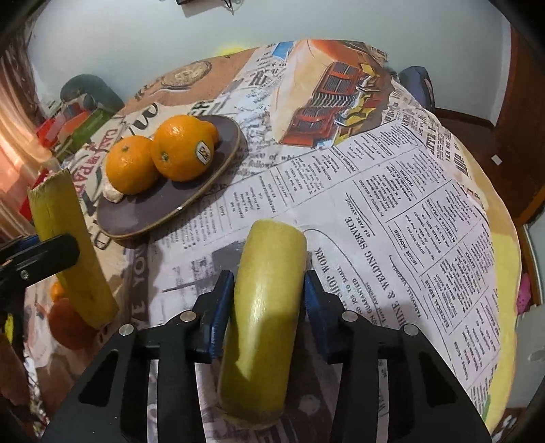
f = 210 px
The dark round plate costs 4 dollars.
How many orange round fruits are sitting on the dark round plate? There are two orange fruits on the dark plate.
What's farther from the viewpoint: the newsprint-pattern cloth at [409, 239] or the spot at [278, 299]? newsprint-pattern cloth at [409, 239]
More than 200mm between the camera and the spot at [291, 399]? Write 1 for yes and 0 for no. 0
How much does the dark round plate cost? The dark round plate costs 4 dollars.
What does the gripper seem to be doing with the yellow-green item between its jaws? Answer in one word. Grasping
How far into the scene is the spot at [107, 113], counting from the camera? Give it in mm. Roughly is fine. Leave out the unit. 1054
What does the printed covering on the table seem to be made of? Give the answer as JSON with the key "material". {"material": "fabric"}
